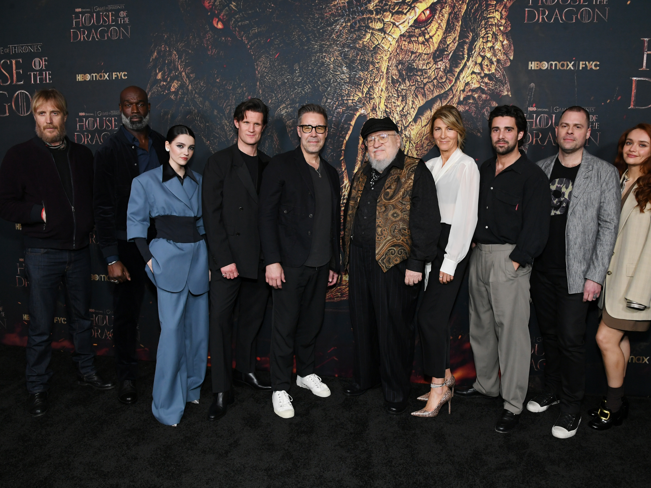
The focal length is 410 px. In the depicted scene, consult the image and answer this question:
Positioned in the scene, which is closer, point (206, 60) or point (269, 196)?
point (269, 196)

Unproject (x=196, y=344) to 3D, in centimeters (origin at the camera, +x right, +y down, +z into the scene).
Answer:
(-89, 70, 287)

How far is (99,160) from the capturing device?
2.93 metres

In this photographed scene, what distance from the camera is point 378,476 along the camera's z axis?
7.27 feet

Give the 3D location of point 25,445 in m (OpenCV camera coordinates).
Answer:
(-1.79, 1.21, 2.51)

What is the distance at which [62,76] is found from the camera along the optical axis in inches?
147

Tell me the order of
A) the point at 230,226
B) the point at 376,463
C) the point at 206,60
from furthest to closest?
1. the point at 206,60
2. the point at 230,226
3. the point at 376,463

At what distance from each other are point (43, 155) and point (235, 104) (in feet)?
4.69

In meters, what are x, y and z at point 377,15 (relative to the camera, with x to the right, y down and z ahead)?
(0.40, -1.74, 3.11)

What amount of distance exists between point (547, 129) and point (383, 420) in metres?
2.42

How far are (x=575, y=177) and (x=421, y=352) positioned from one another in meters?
1.70

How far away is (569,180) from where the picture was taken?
260 centimetres

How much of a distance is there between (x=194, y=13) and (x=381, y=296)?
9.02 ft

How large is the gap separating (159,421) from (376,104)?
275 centimetres

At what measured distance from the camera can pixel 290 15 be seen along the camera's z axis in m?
3.24

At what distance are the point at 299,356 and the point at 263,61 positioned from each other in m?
2.37

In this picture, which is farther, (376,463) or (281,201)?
(281,201)

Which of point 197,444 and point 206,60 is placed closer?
point 197,444

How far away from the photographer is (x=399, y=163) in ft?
8.82

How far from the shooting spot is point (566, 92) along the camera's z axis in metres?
2.95

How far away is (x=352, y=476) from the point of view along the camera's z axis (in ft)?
7.30

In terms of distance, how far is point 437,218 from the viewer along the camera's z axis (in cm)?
260

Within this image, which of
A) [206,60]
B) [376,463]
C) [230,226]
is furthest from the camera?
[206,60]
